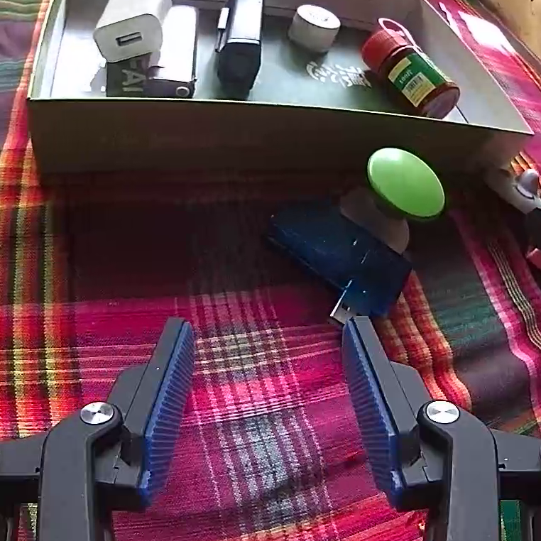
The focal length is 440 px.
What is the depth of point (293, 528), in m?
0.103
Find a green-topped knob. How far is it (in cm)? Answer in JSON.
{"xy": [405, 184], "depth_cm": 15.5}
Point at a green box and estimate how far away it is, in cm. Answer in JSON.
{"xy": [265, 142], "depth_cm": 16.3}
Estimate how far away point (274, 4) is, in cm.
26.2
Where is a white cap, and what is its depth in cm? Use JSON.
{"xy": [313, 27], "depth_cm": 23.2}
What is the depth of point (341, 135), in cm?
17.0
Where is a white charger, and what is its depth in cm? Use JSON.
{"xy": [133, 20], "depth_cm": 17.8}
